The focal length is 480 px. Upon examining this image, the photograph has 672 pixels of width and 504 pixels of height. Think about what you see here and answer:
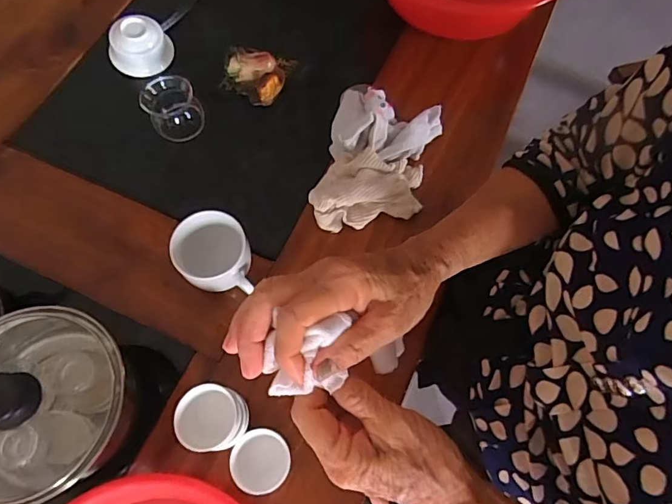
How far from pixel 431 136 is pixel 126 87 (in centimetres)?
41.7

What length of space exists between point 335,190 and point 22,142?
41.0 centimetres

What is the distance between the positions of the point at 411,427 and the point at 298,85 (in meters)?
0.500

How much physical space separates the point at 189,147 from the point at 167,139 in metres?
0.030

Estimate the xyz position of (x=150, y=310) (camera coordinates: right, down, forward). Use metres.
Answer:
(-0.202, 0.064, 0.524)

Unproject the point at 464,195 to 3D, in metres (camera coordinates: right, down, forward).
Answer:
(0.156, -0.069, 0.574)

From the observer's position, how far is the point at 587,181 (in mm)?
355

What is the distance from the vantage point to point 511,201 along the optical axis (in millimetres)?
344

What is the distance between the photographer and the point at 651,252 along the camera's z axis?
255 millimetres

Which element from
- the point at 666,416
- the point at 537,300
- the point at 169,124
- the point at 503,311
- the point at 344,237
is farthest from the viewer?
the point at 169,124

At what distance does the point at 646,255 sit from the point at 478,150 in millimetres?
365

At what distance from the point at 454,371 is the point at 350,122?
314 millimetres

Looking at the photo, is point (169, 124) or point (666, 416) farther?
point (169, 124)

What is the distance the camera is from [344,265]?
0.278 meters

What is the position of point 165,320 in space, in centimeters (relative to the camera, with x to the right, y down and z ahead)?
(-18.5, 7.5, 52.2)

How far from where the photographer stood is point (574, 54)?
162.5 centimetres

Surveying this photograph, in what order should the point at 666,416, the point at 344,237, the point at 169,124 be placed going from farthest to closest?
the point at 169,124 > the point at 344,237 > the point at 666,416

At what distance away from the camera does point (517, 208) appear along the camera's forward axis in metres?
0.345

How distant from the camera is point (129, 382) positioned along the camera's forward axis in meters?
0.491

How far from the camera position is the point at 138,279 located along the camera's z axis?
541 mm

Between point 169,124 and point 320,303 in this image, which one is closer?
point 320,303

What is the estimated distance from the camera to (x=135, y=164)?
23.53 inches
